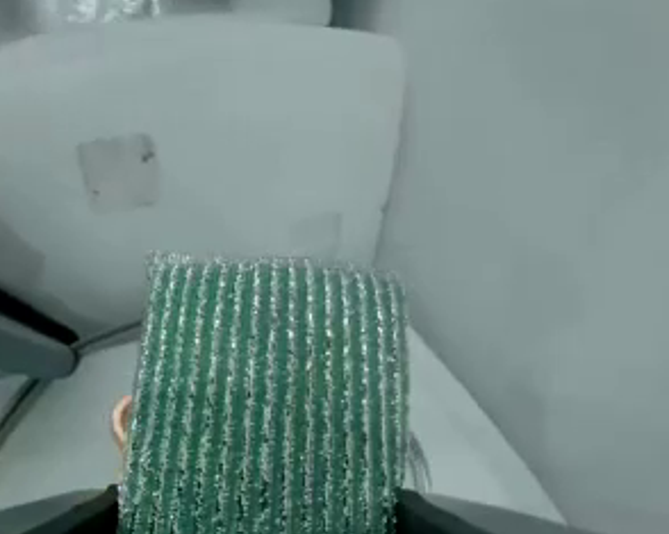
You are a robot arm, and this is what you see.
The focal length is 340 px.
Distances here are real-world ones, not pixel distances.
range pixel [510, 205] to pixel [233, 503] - 27 centimeters.
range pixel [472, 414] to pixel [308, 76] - 30 centimeters.
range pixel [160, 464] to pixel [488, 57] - 31 centimeters.
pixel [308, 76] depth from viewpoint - 27 centimeters.
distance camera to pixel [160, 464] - 6 centimeters.
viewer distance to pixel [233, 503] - 6 centimeters.
